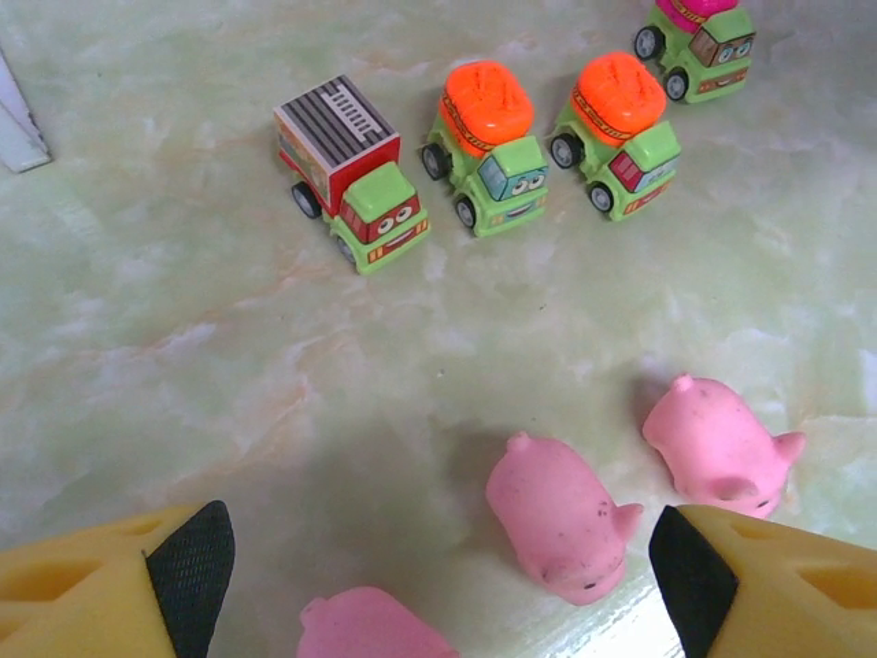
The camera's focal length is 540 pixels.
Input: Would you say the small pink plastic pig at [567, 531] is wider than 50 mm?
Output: no
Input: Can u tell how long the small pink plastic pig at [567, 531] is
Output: 44 mm
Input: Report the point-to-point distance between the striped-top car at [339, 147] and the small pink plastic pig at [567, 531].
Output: 123 mm
